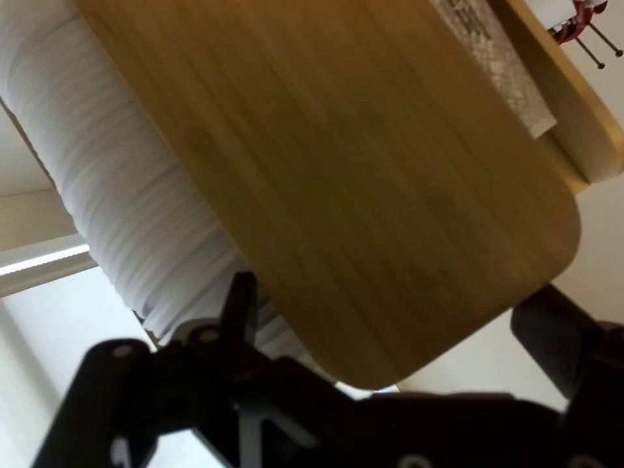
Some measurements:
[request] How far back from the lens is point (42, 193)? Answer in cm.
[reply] 86.4 centimeters
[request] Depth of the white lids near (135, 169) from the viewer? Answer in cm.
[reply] 16.1 centimeters
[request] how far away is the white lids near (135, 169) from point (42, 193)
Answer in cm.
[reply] 83.0 centimeters
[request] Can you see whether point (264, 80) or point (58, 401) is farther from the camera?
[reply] point (58, 401)
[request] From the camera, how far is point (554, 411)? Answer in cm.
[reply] 9.1 centimeters
